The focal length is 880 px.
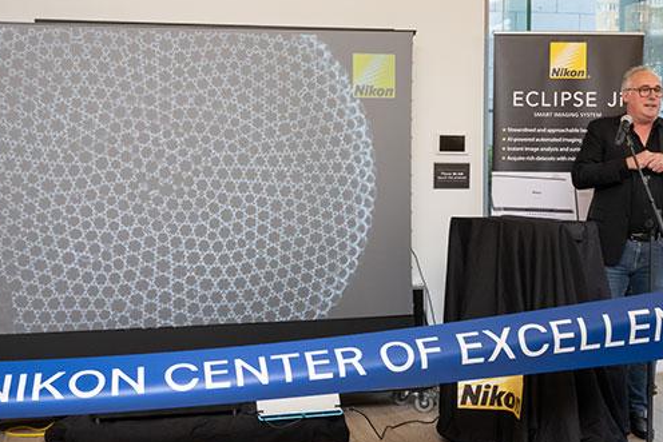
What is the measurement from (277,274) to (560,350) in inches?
64.2

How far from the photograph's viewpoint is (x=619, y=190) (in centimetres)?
391

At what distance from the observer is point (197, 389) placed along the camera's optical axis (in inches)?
111

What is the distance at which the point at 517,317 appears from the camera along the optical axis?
3.11 metres

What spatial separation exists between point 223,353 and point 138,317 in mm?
1282

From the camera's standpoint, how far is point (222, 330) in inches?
166

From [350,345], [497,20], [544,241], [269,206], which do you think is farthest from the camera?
[497,20]

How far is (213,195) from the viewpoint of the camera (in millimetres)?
4160

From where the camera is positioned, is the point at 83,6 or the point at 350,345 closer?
the point at 350,345

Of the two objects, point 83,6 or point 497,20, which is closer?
point 83,6

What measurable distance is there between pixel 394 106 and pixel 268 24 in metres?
0.75

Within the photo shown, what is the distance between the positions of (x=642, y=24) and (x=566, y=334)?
10.4 ft

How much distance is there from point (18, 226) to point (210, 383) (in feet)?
5.27

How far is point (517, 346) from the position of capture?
3.03 m

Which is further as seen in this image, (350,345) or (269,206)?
(269,206)

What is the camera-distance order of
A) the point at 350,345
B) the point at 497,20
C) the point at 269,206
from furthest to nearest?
the point at 497,20, the point at 269,206, the point at 350,345

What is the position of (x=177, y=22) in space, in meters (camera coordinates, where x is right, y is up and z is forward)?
(-0.75, 0.97, 4.25)

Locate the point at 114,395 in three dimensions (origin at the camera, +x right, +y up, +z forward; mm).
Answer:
(-688, -554, 2788)

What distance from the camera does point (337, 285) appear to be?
171 inches

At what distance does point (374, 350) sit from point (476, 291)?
0.87 m

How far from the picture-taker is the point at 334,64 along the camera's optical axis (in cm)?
425

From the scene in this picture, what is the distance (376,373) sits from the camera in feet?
9.66

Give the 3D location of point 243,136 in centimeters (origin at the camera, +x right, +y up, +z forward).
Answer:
(-42, 40, 418)
